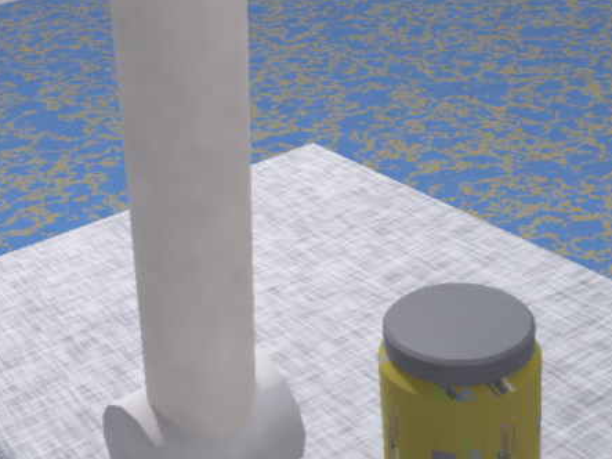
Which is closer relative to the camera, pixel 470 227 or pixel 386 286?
pixel 386 286

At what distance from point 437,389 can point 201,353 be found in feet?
0.411

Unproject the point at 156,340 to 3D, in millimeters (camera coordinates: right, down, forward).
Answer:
(-63, 47, 454)

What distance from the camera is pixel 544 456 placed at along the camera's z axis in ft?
2.188

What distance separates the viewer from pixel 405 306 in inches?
21.67

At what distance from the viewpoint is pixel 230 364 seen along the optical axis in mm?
461

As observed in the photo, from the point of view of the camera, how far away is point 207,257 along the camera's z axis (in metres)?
0.426

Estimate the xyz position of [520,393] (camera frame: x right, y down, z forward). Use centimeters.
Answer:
(10.1, 7.7, 51.8)

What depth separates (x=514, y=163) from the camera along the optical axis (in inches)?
113.30

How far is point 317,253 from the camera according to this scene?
0.914 metres

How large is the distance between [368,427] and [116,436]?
0.791 feet

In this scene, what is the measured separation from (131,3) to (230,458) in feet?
0.702

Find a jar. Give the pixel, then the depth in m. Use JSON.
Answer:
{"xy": [460, 408], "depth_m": 0.512}

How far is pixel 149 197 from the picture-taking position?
0.413m

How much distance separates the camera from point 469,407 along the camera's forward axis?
51.2cm

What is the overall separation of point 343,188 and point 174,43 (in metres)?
0.654
